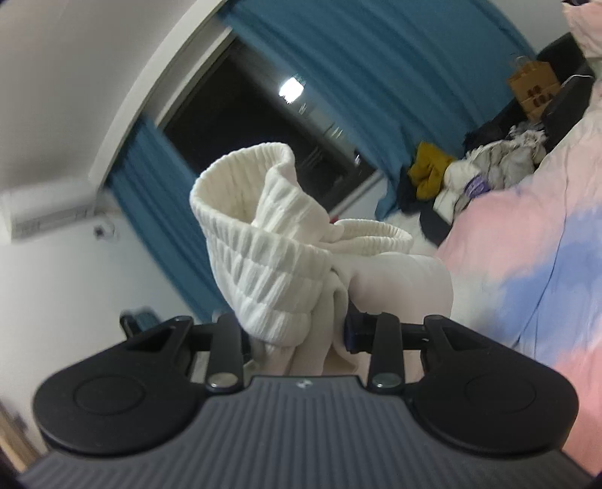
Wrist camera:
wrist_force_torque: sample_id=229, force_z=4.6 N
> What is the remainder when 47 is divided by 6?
The remainder is 5
> Guess how far the bed at (x=527, y=263) is from the lens.
0.34 meters
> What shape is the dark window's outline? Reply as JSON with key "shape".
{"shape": "rectangular"}
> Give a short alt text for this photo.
Gripper holding white ribbed clothing in a bedroom
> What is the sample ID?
The sample ID is 229
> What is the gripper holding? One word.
Cloth
